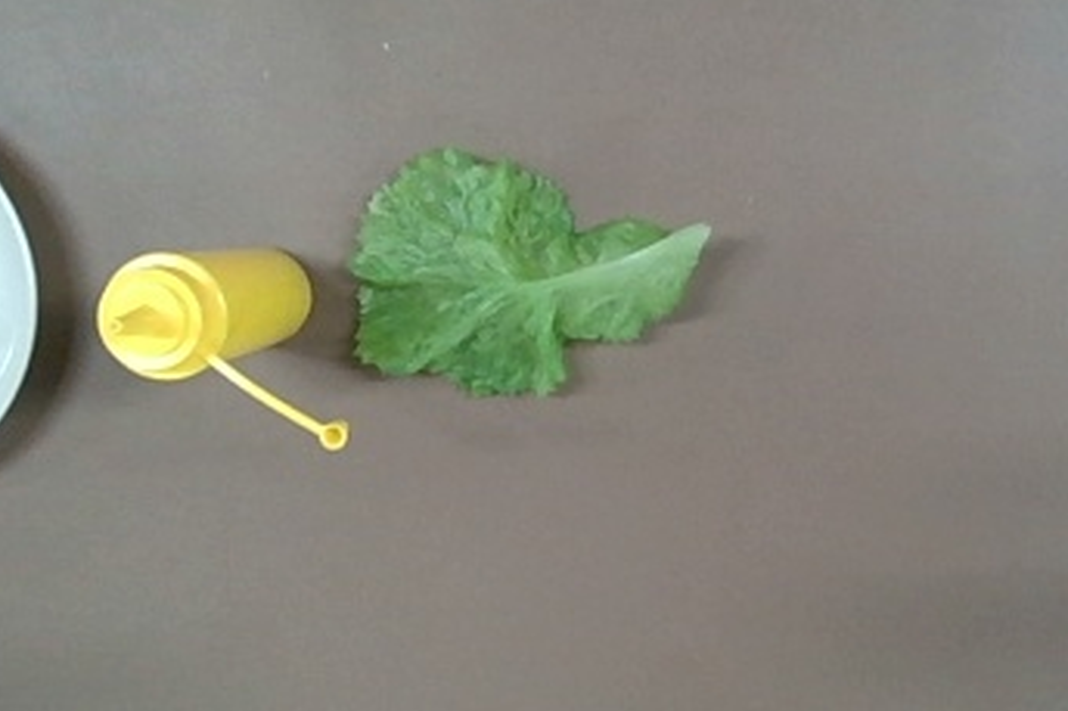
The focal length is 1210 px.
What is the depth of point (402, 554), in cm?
60.1
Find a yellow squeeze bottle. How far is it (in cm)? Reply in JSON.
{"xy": [206, 312], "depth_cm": 44.4}
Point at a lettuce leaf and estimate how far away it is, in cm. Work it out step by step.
Pixel: (513, 274)
Opposite edges: (356, 245), (663, 322)
Apparent span = sqrt((663 - 356)**2 + (322 - 245)**2) = 317 px
Actual span ~ 15.0 cm
Depth = focal length * actual span / apparent span = 1210 * 15.0 / 317 = 57.3 cm
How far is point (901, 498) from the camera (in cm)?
60.1
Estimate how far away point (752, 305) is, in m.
0.59
